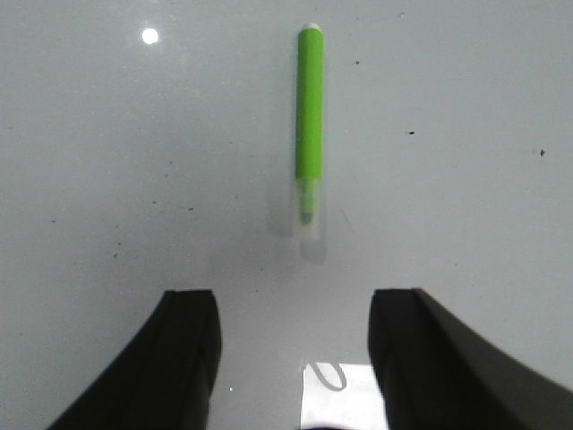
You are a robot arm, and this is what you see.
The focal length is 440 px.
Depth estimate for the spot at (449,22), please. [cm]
29
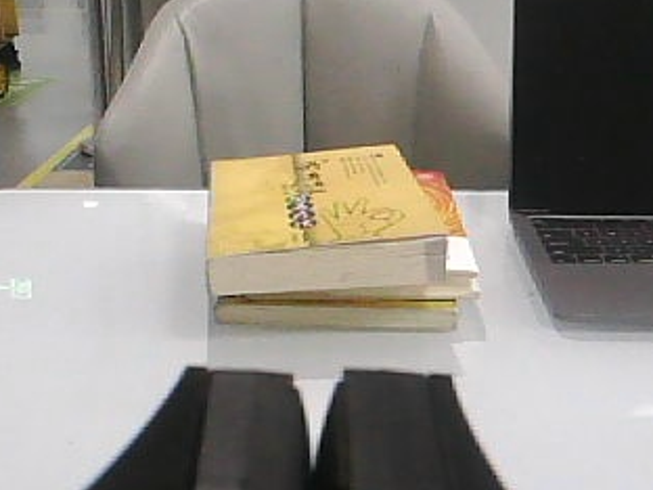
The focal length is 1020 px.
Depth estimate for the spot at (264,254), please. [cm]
60
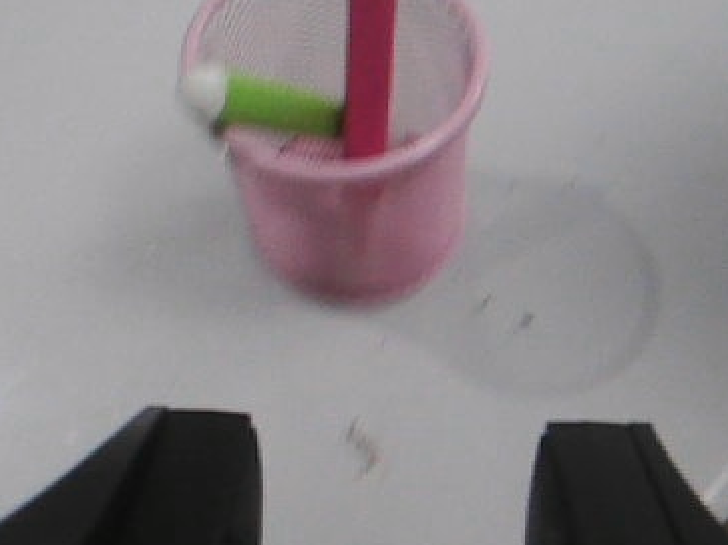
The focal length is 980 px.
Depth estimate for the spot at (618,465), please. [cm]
10
